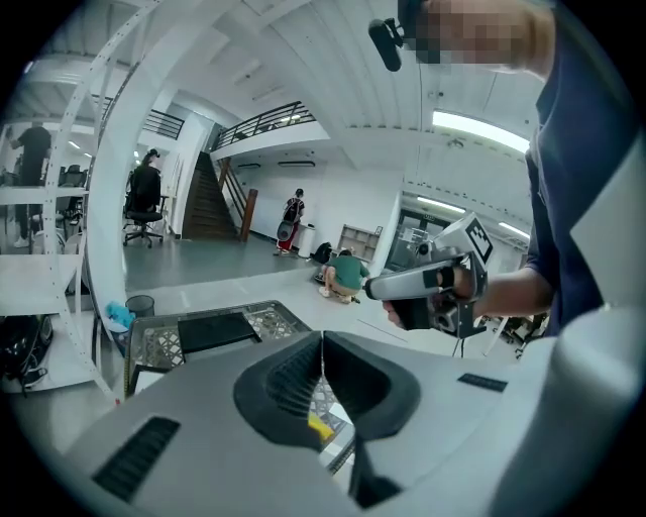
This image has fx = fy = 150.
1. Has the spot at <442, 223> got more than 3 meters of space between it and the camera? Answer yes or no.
yes
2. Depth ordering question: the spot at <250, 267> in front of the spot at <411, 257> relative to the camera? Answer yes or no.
yes
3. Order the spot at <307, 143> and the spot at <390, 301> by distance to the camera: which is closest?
the spot at <390, 301>
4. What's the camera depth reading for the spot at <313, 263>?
3.42 meters
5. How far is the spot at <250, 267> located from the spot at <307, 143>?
2.59 meters
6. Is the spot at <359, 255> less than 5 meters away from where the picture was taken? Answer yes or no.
yes
